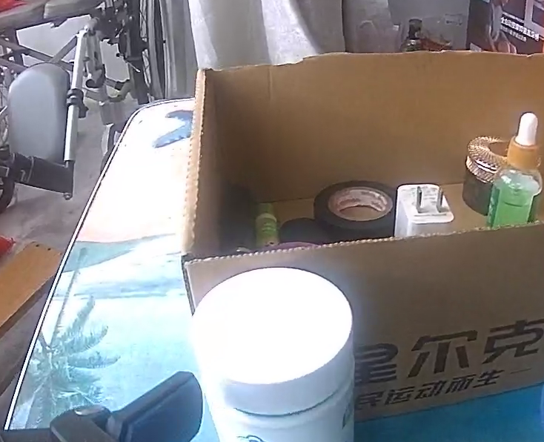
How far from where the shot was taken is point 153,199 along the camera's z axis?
1.508ft

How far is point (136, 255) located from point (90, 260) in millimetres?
36

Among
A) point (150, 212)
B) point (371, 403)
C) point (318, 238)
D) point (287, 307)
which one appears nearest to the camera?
point (287, 307)

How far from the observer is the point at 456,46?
198.4 centimetres

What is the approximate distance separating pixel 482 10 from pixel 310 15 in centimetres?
61.7

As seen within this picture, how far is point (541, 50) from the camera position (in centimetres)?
130.9

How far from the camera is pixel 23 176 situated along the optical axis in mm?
901

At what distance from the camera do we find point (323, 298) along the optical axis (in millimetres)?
184

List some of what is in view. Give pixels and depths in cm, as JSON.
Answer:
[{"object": "white vitamin bottle", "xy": [278, 388], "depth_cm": 16.2}, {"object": "tape roll", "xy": [356, 206], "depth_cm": 40.4}]

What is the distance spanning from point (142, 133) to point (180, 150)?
66mm

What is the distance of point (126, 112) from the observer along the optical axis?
1.442 meters

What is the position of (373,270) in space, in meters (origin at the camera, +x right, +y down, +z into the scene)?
(0.038, 0.019, 0.207)

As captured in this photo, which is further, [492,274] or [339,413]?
[492,274]

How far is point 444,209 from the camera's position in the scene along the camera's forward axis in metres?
0.325

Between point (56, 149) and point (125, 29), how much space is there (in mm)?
515

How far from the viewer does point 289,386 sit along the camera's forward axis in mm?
162

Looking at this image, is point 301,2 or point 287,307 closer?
point 287,307

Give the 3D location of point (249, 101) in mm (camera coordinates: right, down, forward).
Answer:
(-18, -85, 392)
